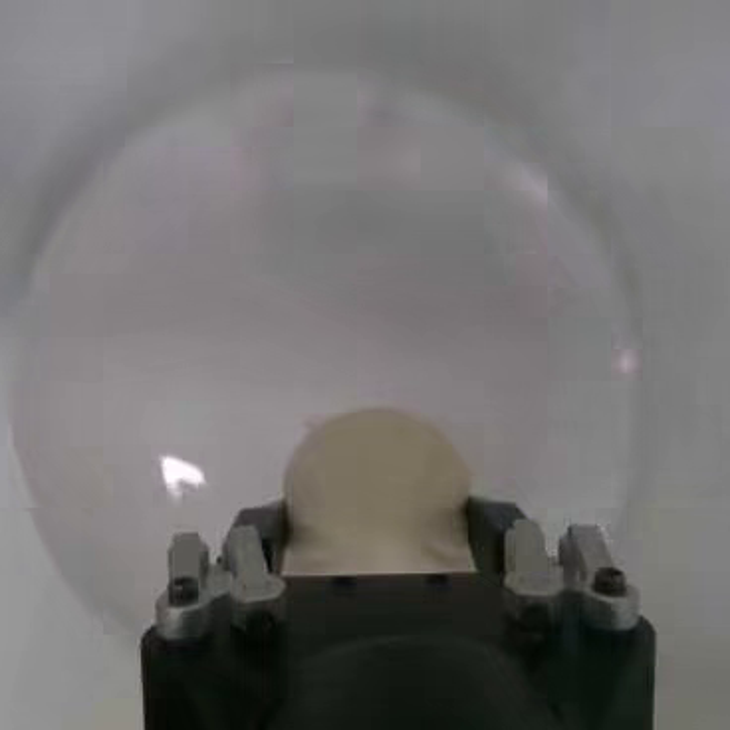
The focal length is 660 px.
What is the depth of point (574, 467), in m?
0.351
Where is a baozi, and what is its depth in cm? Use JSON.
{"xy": [377, 494], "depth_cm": 22.5}
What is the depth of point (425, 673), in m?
0.129
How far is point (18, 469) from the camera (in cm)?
33.6
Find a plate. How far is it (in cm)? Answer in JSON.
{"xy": [121, 358], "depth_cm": 33.1}
